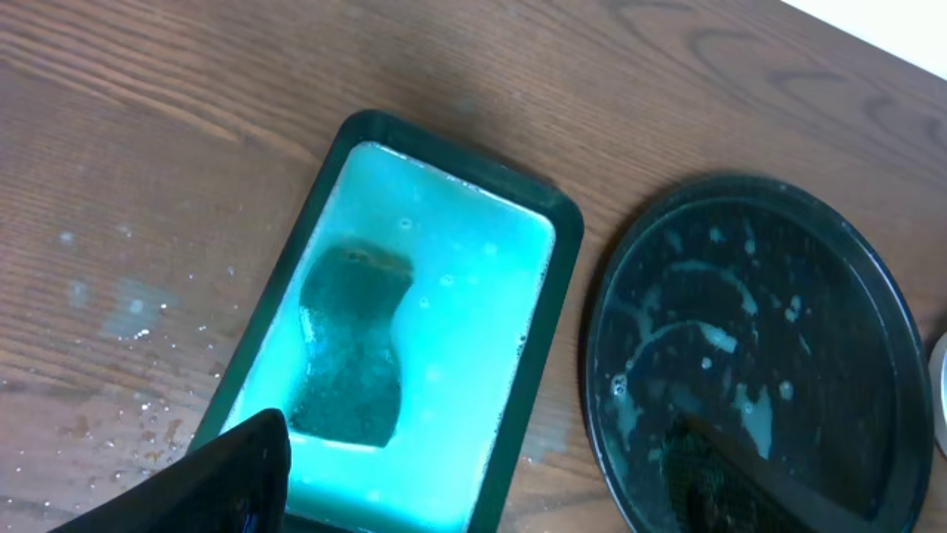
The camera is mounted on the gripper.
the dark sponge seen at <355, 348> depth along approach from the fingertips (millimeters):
180
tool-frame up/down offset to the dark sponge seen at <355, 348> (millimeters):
down by 108
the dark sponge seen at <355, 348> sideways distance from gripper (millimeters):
left by 76
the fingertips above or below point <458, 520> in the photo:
above
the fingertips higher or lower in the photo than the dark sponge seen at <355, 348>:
lower
